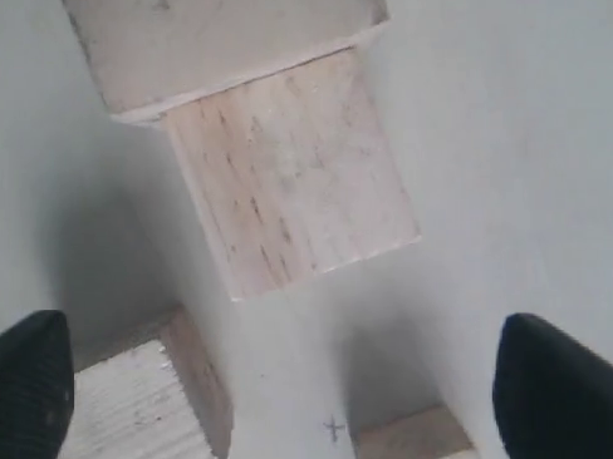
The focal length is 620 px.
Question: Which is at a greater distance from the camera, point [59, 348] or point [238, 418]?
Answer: point [238, 418]

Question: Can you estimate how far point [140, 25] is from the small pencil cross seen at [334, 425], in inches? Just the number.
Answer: 6.6

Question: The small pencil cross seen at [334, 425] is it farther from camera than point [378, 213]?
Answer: yes

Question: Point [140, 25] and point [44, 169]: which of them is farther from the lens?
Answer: point [44, 169]

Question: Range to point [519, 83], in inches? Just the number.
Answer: 9.2

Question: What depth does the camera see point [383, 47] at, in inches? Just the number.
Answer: 9.1

